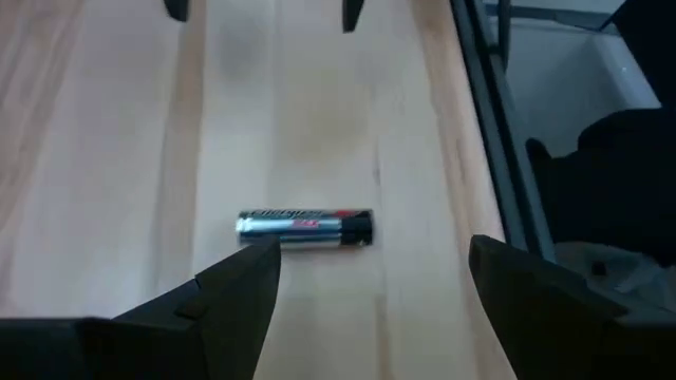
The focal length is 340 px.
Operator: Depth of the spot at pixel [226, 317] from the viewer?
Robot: 6.8 centimetres
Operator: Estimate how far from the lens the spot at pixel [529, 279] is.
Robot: 7.5 centimetres
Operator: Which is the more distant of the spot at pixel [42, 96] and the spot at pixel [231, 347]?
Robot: the spot at pixel [42, 96]
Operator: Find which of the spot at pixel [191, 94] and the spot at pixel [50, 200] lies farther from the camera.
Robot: the spot at pixel [191, 94]
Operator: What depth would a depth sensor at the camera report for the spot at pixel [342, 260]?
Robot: 13.5 centimetres
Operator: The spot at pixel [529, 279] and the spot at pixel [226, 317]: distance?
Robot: 6.5 centimetres
